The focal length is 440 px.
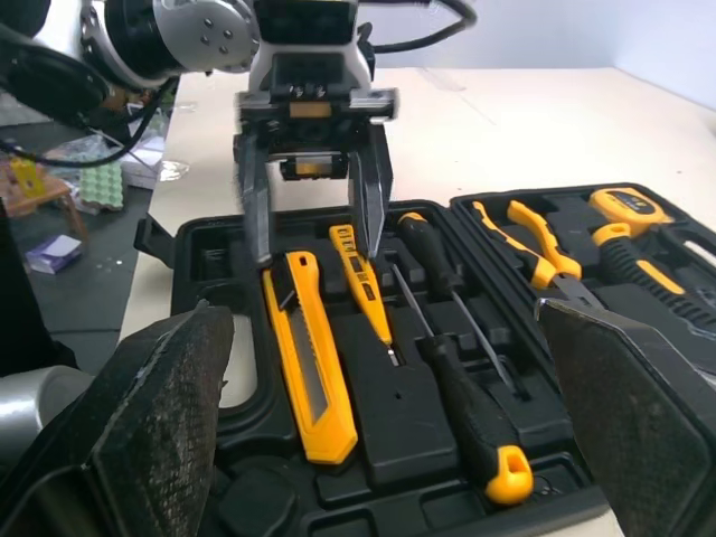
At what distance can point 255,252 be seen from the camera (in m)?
0.210

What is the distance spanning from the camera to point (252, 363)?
22.8 cm

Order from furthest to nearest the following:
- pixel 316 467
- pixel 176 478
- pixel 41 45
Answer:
1. pixel 41 45
2. pixel 316 467
3. pixel 176 478

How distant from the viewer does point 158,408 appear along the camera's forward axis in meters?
0.062

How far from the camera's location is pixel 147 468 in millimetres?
59

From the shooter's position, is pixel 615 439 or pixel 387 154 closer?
pixel 615 439

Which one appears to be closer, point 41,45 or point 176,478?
point 176,478

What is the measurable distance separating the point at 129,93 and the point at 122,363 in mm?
295

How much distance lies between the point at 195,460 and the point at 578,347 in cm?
7.2

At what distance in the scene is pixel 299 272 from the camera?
253mm

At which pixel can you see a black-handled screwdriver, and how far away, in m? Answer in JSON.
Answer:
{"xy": [469, 414], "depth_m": 0.191}

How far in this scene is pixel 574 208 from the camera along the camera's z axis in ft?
1.135

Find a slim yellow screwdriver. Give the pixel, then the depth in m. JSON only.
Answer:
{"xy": [364, 297], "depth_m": 0.251}

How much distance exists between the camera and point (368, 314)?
0.243m

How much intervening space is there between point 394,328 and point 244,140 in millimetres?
124

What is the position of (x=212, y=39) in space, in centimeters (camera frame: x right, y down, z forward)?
(-8.8, -13.6, 26.2)

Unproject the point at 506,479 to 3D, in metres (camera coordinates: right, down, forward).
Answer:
(0.058, 0.083, 0.172)

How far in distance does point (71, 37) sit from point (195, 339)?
28.0 cm

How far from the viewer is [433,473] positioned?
179 mm
